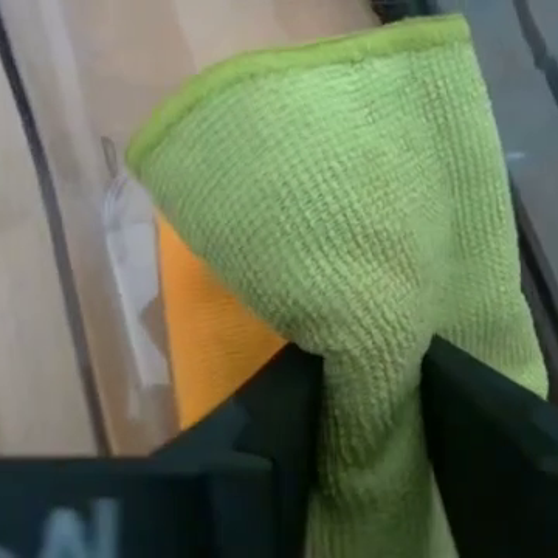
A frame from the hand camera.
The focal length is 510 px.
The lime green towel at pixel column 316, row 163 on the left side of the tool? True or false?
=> True
